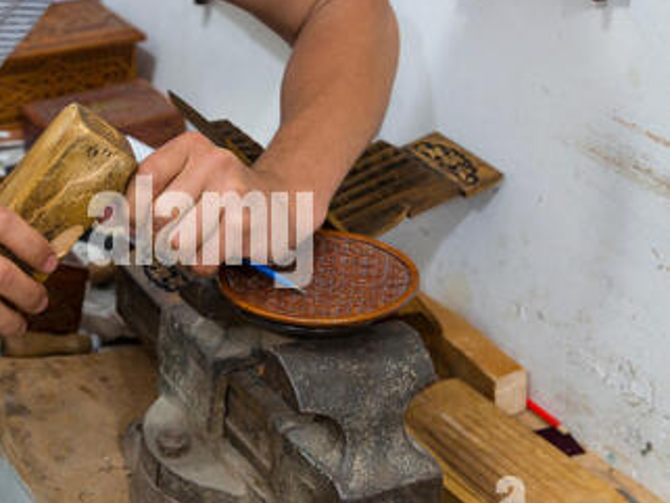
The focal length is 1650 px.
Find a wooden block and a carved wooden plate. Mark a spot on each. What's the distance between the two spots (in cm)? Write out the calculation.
Wooden block: at (524, 460), depth: about 137.1 cm
Carved wooden plate: at (332, 284), depth: about 122.8 cm
Gap in the image plane: about 22.6 cm
Depth gap = 137.1 - 122.8 = 14.3 cm
Straight-line distance = sqrt(gap in the image plane^2 + depth gap^2) = sqrt(22.6^2 + 14.3^2) = 26.7 cm
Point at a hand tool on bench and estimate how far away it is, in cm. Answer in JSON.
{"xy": [44, 209], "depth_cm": 111.2}
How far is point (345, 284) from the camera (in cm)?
122.9
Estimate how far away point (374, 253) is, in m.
1.259
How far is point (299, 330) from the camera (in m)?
1.195
